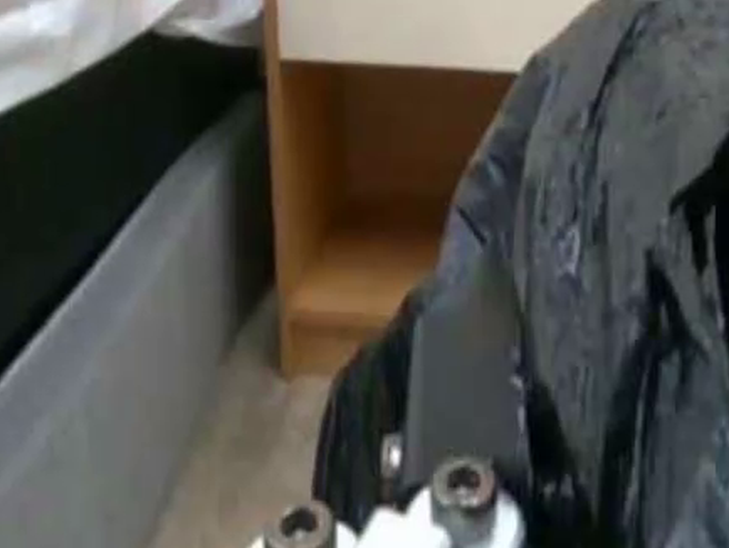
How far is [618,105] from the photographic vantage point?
12.7cm

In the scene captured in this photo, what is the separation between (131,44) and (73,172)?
0.131 metres

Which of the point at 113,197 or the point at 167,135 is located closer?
the point at 113,197

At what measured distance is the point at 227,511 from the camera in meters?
0.780

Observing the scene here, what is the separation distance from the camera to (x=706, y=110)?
12.4 cm

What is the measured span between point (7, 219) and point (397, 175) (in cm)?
66.6

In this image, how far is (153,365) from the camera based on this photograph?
747 mm

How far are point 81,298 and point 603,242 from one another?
2.018ft

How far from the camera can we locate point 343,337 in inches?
36.96

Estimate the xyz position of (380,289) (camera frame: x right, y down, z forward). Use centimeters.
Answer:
(2.2, 1.5, 96.5)

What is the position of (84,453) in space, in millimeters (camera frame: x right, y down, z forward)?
(-201, 98, 626)

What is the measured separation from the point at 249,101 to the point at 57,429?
0.534 meters

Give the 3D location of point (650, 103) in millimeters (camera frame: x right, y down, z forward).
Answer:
(45, -20, 126)

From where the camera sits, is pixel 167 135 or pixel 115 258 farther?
pixel 167 135

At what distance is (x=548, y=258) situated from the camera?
116 millimetres

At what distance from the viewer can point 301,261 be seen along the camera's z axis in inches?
37.79

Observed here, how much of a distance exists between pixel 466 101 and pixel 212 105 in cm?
35.0

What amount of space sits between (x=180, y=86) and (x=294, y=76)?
117 millimetres

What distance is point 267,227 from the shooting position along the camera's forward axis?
1.106 m

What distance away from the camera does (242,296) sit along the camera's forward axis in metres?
1.007
